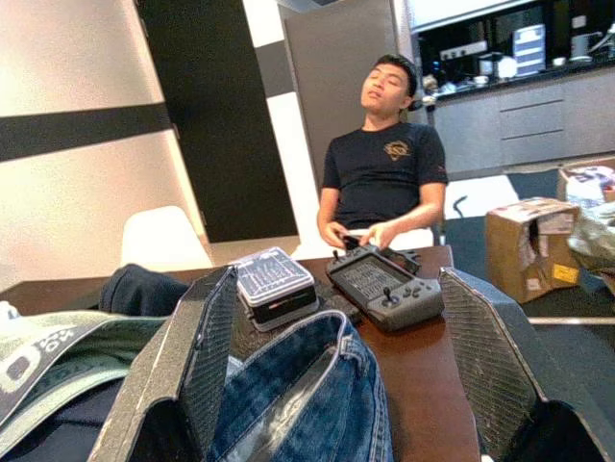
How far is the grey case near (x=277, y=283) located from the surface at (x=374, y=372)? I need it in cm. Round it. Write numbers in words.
Twenty-three centimetres

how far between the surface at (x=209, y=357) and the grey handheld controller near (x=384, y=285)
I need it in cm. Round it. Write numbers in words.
Forty-three centimetres

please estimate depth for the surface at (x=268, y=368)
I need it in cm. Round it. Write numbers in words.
Twenty-seven centimetres

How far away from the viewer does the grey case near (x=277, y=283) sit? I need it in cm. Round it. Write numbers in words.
Fifty centimetres

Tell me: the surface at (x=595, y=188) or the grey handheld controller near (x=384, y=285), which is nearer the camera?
The grey handheld controller near (x=384, y=285)

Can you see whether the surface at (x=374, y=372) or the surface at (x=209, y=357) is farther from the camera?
The surface at (x=374, y=372)

